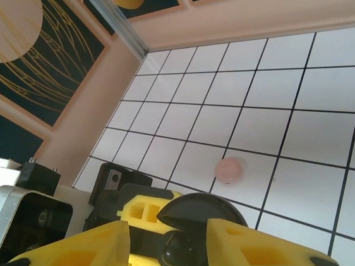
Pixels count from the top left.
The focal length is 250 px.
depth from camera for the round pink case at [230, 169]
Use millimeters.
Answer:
Looks like 458 mm.
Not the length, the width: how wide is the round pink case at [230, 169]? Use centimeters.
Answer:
It measures about 5.0 cm.
